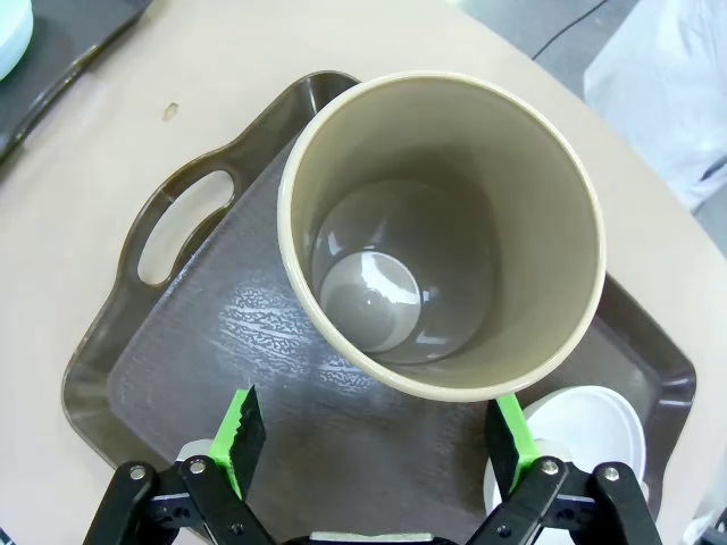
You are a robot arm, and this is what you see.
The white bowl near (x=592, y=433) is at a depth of 0.239 meters.
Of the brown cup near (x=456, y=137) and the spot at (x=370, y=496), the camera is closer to the brown cup near (x=456, y=137).
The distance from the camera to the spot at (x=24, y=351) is 0.221 meters.
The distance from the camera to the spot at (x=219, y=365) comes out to 0.236 meters.
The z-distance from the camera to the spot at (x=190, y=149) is 0.260 meters.
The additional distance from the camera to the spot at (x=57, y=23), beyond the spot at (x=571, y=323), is 0.160 meters.
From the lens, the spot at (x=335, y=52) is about 0.287 meters away.
